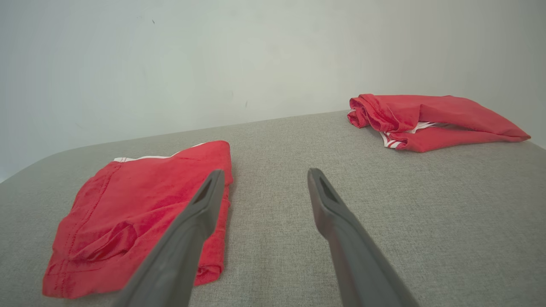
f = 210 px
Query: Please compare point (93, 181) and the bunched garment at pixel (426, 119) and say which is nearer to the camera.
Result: point (93, 181)
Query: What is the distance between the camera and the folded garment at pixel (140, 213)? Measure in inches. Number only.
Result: 8.0
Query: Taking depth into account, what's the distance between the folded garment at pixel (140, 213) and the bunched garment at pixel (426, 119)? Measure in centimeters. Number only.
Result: 38.0
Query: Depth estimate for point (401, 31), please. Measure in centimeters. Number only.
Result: 50.8
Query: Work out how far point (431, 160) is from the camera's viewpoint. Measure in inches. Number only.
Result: 10.2
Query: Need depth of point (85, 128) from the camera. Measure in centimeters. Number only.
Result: 67.0
